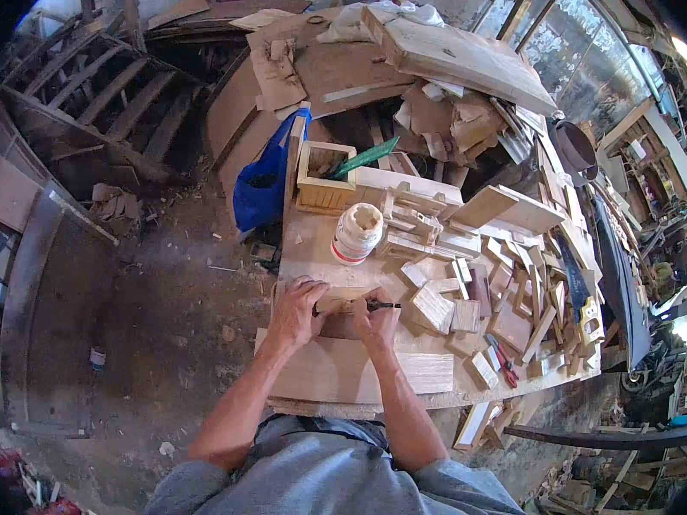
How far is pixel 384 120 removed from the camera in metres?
0.907

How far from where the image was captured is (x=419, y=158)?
2.920ft

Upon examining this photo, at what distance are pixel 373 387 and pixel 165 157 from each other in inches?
72.78

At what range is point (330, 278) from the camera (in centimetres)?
52.7

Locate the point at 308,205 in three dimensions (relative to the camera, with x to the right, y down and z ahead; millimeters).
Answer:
(-73, -111, 546)

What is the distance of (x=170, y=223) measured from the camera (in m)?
1.340

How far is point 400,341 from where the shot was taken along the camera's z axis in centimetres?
50.5

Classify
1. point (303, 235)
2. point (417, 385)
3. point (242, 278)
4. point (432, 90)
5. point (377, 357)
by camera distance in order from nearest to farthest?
1. point (377, 357)
2. point (417, 385)
3. point (303, 235)
4. point (432, 90)
5. point (242, 278)

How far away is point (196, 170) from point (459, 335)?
1.730 metres

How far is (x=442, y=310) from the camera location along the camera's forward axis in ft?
1.681

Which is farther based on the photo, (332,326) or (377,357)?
(332,326)

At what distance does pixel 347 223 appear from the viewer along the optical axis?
1.427ft

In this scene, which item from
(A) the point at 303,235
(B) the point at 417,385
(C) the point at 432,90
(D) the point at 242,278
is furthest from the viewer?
(D) the point at 242,278

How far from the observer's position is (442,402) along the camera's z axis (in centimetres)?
47.2

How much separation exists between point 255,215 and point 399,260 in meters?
0.420

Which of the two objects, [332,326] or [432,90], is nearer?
[332,326]

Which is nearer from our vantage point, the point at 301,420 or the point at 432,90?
the point at 301,420

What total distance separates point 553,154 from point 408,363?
120.7 centimetres

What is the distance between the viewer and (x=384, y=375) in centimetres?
40.4

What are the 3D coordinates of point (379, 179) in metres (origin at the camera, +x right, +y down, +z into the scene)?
(0.074, -0.162, 0.528)

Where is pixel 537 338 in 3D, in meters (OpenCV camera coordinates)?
(0.508, 0.208, 0.529)

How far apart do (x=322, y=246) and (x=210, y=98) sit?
70.51 inches

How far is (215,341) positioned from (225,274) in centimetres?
38.2
